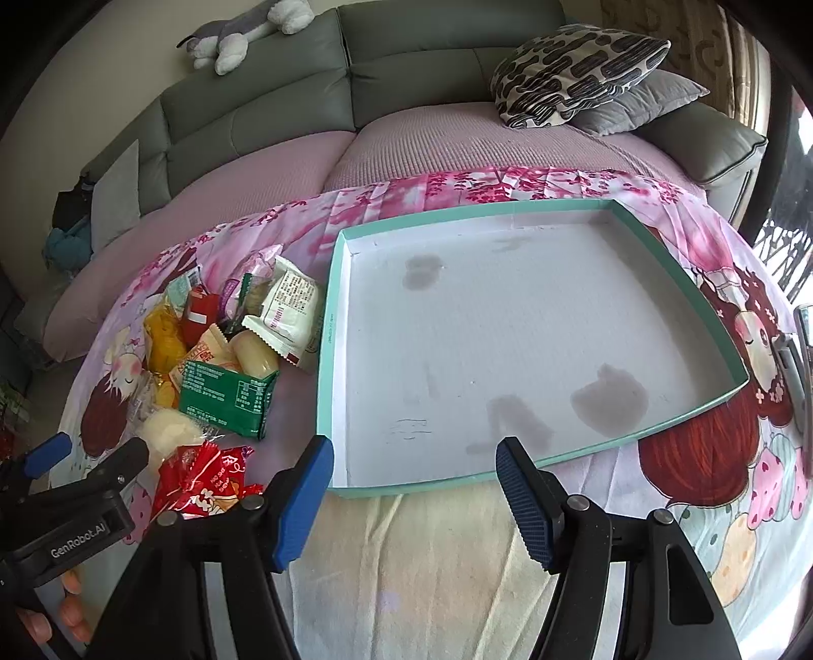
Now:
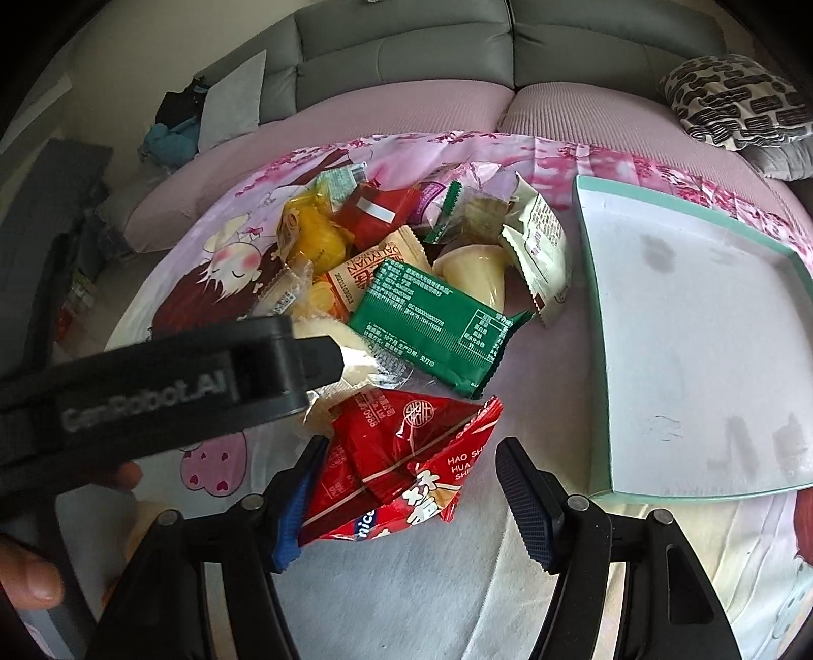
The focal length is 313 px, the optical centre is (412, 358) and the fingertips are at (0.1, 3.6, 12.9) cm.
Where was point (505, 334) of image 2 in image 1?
[262, 392]
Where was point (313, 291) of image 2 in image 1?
[162, 390]
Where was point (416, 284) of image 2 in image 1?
[204, 373]
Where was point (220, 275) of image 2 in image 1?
[118, 383]
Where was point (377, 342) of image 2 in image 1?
[194, 416]
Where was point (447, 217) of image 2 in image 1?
[240, 307]
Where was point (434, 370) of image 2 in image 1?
[228, 426]
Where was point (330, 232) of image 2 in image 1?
[171, 338]
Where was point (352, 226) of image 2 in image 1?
[184, 331]
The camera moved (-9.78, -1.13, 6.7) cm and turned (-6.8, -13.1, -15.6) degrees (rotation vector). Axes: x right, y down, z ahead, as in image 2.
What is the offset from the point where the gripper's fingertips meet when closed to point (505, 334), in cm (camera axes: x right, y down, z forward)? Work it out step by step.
In image 1: (262, 392)
Lens distortion: too large to triangulate
Depth by eye ~ 14.0 cm
Right of the camera = (x - centre x) * depth / focal length = (505 - 412) * 14.0 / 313 = 4.2 cm
Down from the camera = (y - centre y) * depth / focal length = (334 - 358) * 14.0 / 313 = -1.1 cm
From the fingertips = (right, down, depth) - fingertips = (4.2, -1.1, 14.0) - (0.1, 3.6, 12.9) = (4.1, -4.7, 1.1) cm
Between the fingers? no
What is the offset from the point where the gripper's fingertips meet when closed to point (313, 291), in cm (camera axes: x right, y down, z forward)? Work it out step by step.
In image 1: (162, 390)
Lens distortion: too large to triangulate
Depth by eye ~ 17.5 cm
Right of the camera ~ -5.8 cm
Down from the camera ~ -3.9 cm
From the fingertips = (right, down, depth) - fingertips = (-5.8, -3.9, 17.5) - (0.1, 3.6, 12.9) = (-5.9, -7.5, 4.6) cm
Between the fingers? no
